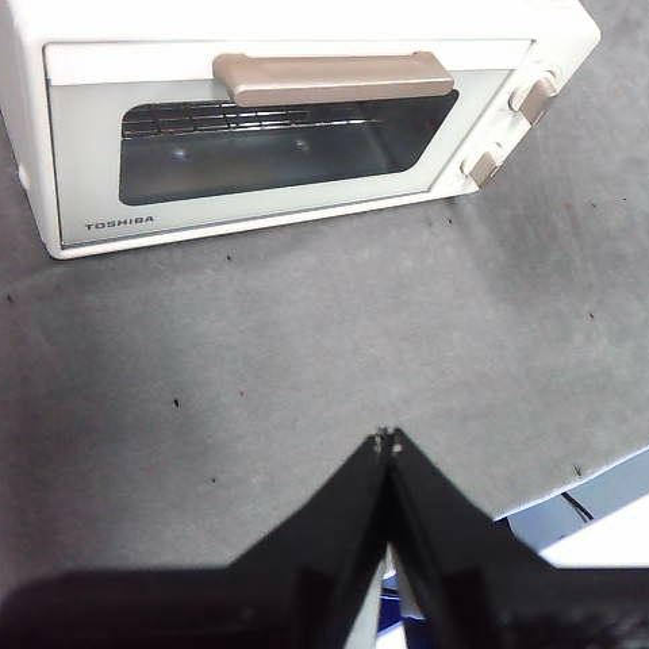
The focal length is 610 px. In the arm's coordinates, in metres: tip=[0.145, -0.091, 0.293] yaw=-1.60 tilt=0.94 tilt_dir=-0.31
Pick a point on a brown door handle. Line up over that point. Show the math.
Brown door handle: at (310, 80)
Spot straight below the gripper: (211, 617)
Gap right in the image ~ -0.008 m (measured in the arm's xy plane; from this camera angle, the point appears right of the landing spot)
Gap up in the image ~ 0.225 m
Image right, in the arm's axes = (cos(yaw), sin(yaw)) = (cos(-1.60), sin(-1.60)) = (-0.029, -1.000)
Image up, in the arm's axes = (-sin(yaw), cos(yaw)) = (1.000, -0.029)
Move = gap right * image right + gap up * image up = -0.008 * (-0.029, -1.000) + 0.225 * (1.000, -0.029) = (0.225, 0.001) m
Goal = tip + move = (0.145, -0.091) + (0.225, 0.001) = (0.370, -0.090) m
Distance to move = sqrt(0.225**2 + 0.001**2) = 0.225 m
Already lined up (within 0.02 m)? 0.225 >= 0.02, so no
